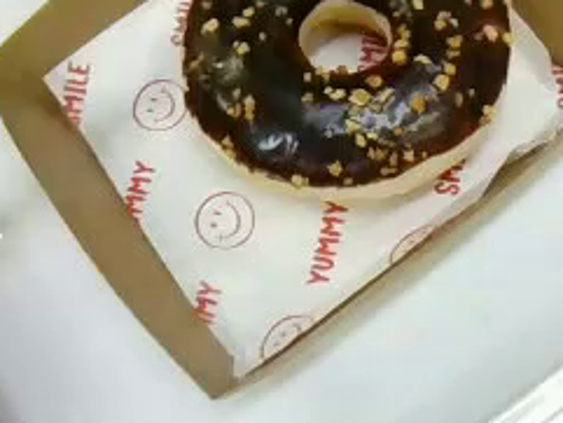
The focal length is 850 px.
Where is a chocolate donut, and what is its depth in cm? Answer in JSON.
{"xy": [372, 132], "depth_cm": 21.2}
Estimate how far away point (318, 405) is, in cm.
23.9
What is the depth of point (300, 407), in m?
0.240
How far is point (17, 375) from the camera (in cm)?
26.1
